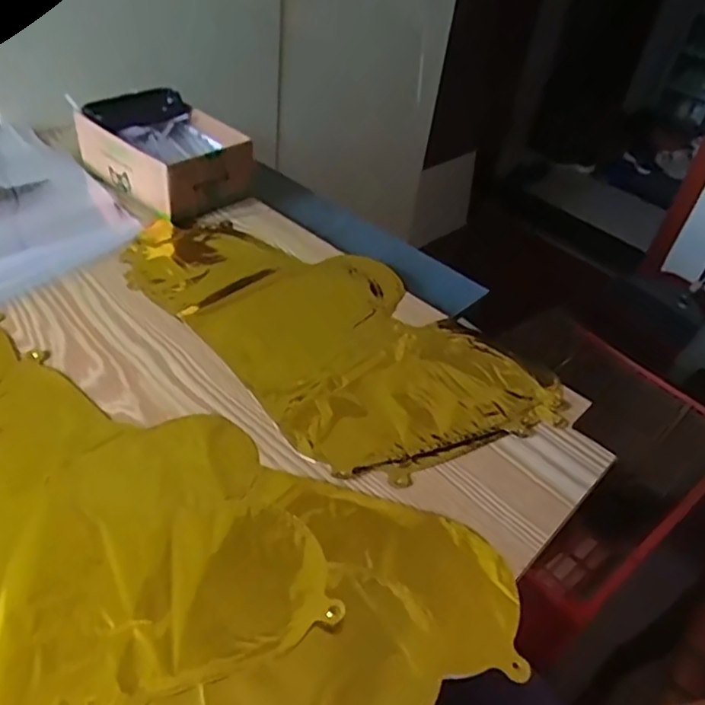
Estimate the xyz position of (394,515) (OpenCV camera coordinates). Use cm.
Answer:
(3.0, 11.5, 43.1)

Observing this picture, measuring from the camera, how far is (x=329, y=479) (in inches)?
17.75

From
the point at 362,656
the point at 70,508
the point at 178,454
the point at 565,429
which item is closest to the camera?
the point at 362,656

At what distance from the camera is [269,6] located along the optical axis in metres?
1.02

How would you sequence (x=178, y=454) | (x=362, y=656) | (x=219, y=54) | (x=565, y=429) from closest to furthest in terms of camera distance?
1. (x=362, y=656)
2. (x=178, y=454)
3. (x=565, y=429)
4. (x=219, y=54)

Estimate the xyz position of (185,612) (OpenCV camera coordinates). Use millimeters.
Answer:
(-100, 155, 364)

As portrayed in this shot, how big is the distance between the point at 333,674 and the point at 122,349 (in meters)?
0.32

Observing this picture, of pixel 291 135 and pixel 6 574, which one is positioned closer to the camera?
pixel 6 574

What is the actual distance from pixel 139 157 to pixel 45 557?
446 millimetres

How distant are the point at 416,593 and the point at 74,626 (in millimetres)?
205

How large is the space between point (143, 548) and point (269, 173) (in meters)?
0.59

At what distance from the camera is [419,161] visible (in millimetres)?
1616

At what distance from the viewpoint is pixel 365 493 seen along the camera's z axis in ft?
1.45

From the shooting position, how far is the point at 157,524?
0.41 meters

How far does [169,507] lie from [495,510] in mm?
231

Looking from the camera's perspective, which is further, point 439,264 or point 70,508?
point 439,264

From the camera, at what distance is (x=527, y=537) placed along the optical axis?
428 mm

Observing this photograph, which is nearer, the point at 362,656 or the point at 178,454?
the point at 362,656

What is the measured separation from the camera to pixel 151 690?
0.33 meters

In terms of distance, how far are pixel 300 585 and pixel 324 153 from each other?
990 mm

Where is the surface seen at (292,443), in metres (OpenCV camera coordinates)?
(-0.046, 0.071, 0.474)

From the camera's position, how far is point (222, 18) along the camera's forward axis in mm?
1068

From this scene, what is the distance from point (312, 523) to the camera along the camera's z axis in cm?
41.8
